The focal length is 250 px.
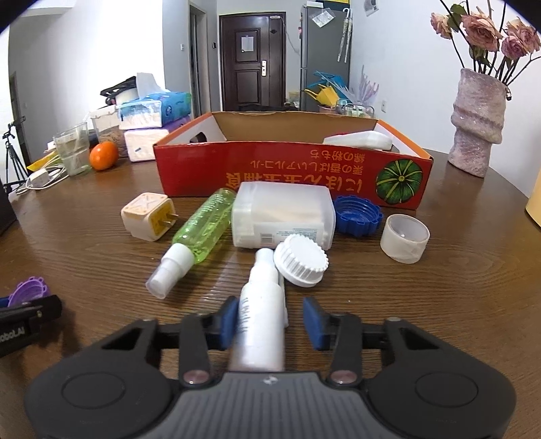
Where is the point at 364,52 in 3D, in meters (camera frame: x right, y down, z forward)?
(0.867, -1.797, 1.729)

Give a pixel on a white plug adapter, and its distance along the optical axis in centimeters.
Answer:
(146,220), 21.1 centimeters

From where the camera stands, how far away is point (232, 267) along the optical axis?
0.668ft

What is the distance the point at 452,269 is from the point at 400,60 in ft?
5.35

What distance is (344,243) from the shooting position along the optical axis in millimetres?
228

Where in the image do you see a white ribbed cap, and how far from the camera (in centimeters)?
(300, 260), 16.1 centimeters

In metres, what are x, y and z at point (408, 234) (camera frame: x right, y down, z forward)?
(0.136, -0.009, 0.224)

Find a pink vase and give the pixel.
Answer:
(478, 124)

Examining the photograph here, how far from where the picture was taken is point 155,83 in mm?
398

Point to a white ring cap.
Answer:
[404,238]

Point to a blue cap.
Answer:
(358,214)

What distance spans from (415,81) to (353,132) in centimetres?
110.8

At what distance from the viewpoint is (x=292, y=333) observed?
15.6 cm

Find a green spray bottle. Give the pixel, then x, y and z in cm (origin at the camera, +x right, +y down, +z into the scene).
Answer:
(200, 232), at (-5.8, -0.9, 19.7)

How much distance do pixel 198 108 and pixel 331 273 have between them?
3866mm

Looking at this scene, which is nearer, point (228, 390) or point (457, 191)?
point (228, 390)

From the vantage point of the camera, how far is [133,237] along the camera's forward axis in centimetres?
23.6

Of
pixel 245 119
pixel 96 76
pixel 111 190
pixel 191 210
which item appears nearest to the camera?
pixel 191 210

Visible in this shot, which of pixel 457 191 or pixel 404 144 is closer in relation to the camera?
pixel 404 144

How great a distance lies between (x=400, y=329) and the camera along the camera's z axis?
0.257ft

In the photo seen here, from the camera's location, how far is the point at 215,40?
319.0 centimetres

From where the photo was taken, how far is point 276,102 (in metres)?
4.05

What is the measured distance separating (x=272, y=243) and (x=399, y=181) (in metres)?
0.17
